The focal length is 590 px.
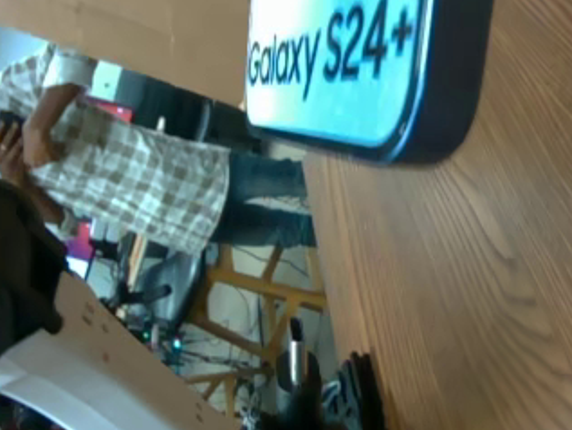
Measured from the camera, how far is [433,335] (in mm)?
485

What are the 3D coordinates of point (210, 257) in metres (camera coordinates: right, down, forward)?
(-0.260, 0.150, 2.058)

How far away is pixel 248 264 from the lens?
243.7cm

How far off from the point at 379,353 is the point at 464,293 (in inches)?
5.14

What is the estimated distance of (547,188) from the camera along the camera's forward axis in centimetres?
40.3

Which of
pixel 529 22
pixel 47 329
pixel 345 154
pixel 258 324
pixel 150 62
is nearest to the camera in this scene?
pixel 345 154

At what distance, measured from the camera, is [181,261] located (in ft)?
6.584

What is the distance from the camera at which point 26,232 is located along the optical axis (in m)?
0.314

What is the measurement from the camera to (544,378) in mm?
365

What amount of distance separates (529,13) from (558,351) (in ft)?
0.898

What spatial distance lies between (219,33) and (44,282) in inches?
20.62

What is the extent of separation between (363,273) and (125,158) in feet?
4.206

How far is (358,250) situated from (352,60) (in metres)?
0.595

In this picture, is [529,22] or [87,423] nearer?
[87,423]

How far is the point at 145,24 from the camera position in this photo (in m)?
0.748

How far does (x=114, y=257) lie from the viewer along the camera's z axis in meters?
2.431

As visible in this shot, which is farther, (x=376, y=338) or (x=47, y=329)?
(x=376, y=338)

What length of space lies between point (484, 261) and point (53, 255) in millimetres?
307

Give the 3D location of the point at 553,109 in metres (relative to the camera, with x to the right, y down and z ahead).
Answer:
(0.194, -0.076, 0.417)

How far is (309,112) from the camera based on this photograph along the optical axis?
0.085m

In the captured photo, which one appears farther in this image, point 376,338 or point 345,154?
point 376,338

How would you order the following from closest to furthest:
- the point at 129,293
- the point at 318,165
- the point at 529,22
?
1. the point at 529,22
2. the point at 318,165
3. the point at 129,293

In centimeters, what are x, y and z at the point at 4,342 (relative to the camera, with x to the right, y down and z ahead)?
(-13.1, 6.0, 27.8)
